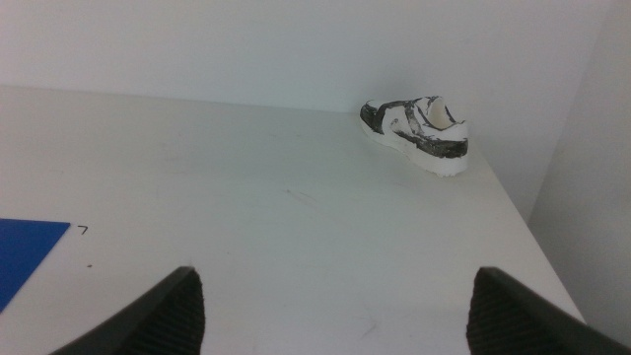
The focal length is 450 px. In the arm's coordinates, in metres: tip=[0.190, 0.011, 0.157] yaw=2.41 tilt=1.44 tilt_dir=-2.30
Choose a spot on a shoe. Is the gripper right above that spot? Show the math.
Shoe: pixel (416, 132)
Where the gripper would land: below the picture
Offset right in the picture ≈ 0.111 m
Offset up in the picture ≈ 0.390 m
Picture right, in the arm's axes = (cos(yaw), sin(yaw)) = (cos(2.41), sin(2.41)) = (-0.744, 0.668)
Picture up, in the arm's axes = (-sin(yaw), cos(yaw)) = (-0.668, -0.744)
Move = offset right * picture right + offset up * picture up = 0.111 * (-0.744, 0.668) + 0.390 * (-0.668, -0.744) = (-0.343, -0.216) m
Target = tip + move = (0.190, 0.011) + (-0.343, -0.216) = (-0.153, -0.205) m
Distance to move = sqrt((-0.343)^2 + (-0.216)^2) = 0.405 m
Lined up (within 0.02 m)? 0.405 >= 0.02, so no
